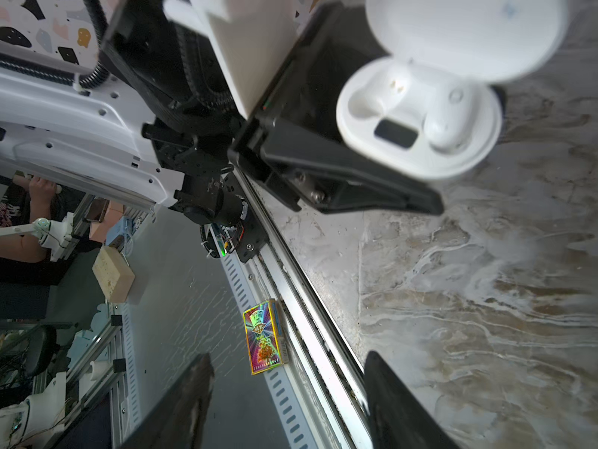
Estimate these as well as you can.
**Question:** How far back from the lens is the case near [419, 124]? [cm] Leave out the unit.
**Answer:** 9.6

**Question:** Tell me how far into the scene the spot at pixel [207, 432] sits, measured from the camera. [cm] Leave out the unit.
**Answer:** 41.2

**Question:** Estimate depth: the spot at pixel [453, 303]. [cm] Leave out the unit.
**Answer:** 28.7

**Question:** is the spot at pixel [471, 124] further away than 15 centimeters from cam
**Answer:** no

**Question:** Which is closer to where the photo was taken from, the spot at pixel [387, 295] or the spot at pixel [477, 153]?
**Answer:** spot at pixel [477, 153]

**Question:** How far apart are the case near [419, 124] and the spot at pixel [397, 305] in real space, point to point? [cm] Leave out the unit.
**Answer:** 26.6

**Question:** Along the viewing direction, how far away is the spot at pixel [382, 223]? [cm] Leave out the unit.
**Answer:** 35.4

